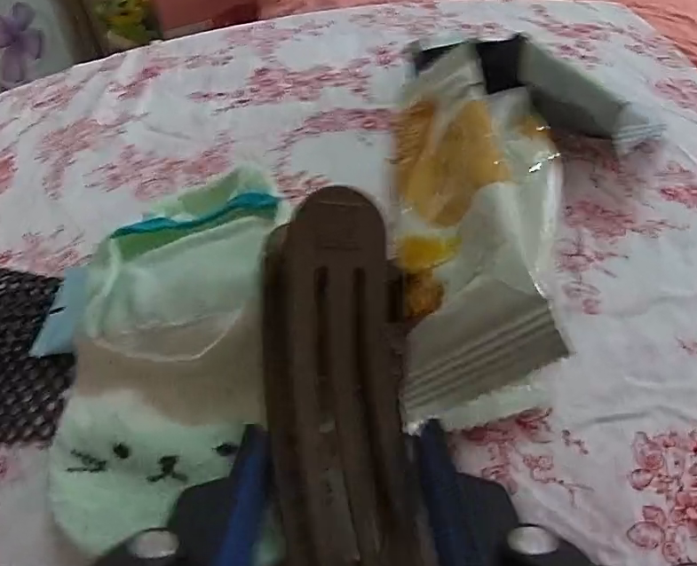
Length of the straight line joining the spot at pixel column 15, row 19 and the spot at pixel column 574, row 359 (cm)? Roughly is fine. Leave out the unit.
=> 202
From the camera, how far is the spot at pixel column 141, row 357 (cm)? Roughly is fine. Leave out the unit.
=> 14
does the spot at pixel column 587, row 402 exceed 20 cm in distance from the camera
Write 1 for yes and 0 for no.
=> 0
how far between the spot at pixel column 587, row 402 and the spot at pixel column 613, row 24
Measure in cm. Roughly is fine. Leave out the unit.
=> 27
I'd like the distance from the camera to the spot at pixel column 574, row 359. Measure in cm. Roughly is fine. Leave out the unit.
=> 14
How much distance separates the camera from the spot at pixel column 217, row 41 (cm)? Roughly is fine. Leave out the unit.
=> 32
Which one is farther, camera-wise: the spot at pixel column 613, row 24 or the spot at pixel column 15, row 19?
=> spot at pixel column 15, row 19
